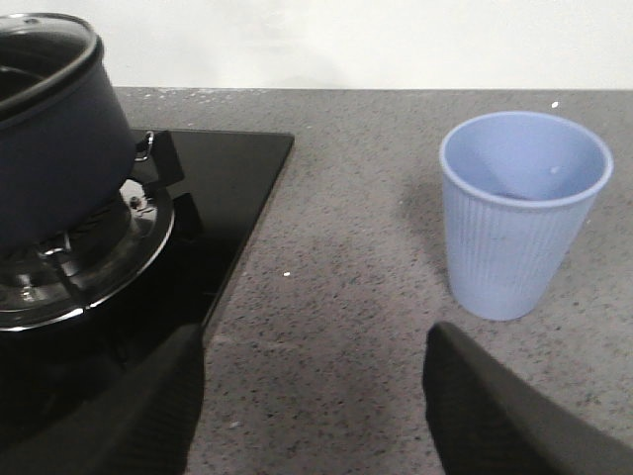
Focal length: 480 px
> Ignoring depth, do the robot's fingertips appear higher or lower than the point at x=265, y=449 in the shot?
higher
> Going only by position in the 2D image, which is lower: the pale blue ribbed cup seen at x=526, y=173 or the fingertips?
the fingertips
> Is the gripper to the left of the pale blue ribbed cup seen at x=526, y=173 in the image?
yes
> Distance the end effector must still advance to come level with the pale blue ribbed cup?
~7.1 inches
